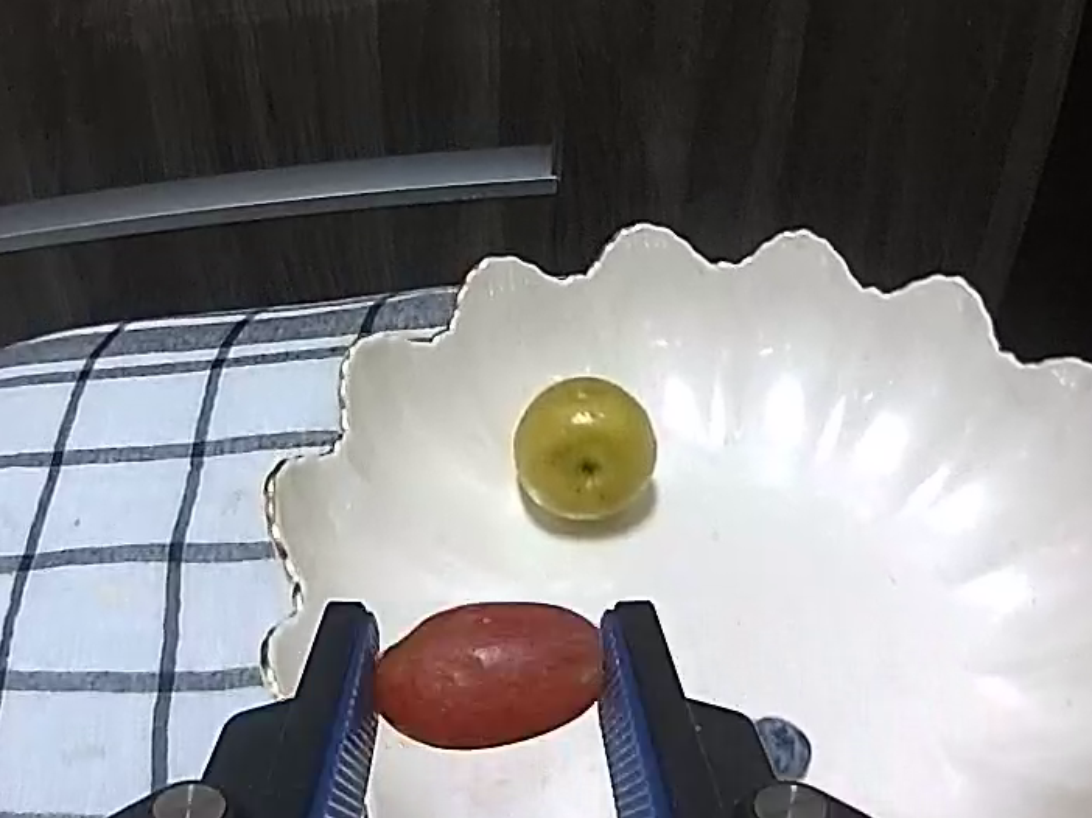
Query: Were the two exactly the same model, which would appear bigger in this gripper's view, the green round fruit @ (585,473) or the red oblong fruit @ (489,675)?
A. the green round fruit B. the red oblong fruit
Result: B. the red oblong fruit
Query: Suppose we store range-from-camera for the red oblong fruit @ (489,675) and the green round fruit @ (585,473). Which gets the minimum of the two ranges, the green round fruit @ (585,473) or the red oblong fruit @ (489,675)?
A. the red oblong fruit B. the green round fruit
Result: A. the red oblong fruit
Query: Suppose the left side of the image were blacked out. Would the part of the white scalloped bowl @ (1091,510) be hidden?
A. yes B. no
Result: B. no
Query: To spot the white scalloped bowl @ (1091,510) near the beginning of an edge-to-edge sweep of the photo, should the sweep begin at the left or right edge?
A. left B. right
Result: B. right
